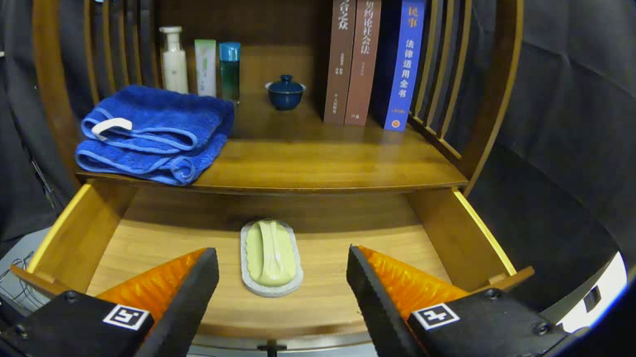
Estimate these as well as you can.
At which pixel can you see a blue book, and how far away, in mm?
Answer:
404,63, 377 millimeters
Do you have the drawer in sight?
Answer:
yes
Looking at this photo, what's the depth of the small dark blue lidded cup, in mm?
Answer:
approx. 443 millimeters
